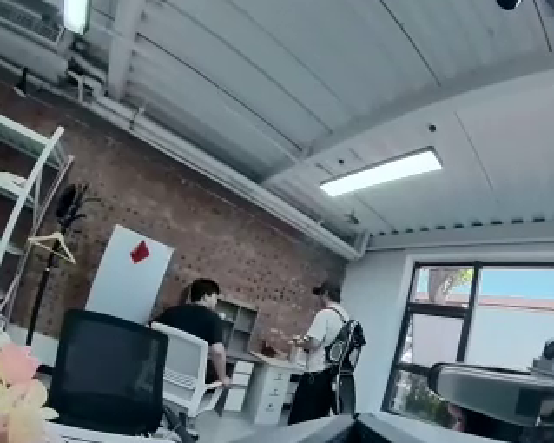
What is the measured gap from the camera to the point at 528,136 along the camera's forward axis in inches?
53.26

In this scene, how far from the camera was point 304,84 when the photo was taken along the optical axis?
6.629 feet

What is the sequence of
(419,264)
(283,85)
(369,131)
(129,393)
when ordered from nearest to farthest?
(129,393)
(369,131)
(283,85)
(419,264)

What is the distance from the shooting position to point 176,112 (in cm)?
289.1

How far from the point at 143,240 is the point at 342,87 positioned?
1.988 meters

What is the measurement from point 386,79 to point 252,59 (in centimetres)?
100.7

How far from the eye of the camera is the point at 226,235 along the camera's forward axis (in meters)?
3.230

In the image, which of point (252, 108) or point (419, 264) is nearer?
point (252, 108)

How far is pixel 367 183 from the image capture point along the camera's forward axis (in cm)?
219.4

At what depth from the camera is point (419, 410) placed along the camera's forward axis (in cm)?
222.8

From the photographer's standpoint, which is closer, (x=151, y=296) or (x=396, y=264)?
(x=151, y=296)

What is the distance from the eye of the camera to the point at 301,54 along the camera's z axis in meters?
1.798

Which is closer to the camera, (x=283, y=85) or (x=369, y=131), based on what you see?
(x=369, y=131)

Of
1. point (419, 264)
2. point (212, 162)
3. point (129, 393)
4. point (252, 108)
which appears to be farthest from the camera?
point (419, 264)

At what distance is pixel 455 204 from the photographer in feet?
7.830

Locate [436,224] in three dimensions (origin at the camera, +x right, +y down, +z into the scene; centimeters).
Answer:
(196.7, -2.6, 289.3)

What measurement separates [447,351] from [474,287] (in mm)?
878

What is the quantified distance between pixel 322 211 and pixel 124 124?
2601 millimetres

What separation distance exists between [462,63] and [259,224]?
2749mm

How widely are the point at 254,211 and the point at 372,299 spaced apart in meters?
2.021

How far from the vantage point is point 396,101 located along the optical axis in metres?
1.779

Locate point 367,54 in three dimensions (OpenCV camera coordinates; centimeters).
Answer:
(52.4, -112.4, 158.1)

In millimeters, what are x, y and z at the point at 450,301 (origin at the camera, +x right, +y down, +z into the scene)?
(2149, 944, 2678)
